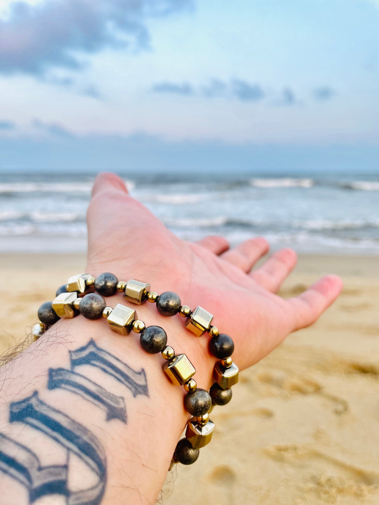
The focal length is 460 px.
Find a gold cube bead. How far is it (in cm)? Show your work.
Position in the image: (179, 369)
Endpoints: (161, 367), (195, 372)
Size in the image = sqrt((195 - 161)^2 + (372 - 367)^2) = 34 px
Actual size ≈ 1.1 cm
Distance = focal length * actual size / size in the image = 460 * 1.1 / 34 = 14.9 cm
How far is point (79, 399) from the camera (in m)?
0.14
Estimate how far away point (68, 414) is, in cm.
13.2
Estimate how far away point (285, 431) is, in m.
0.20
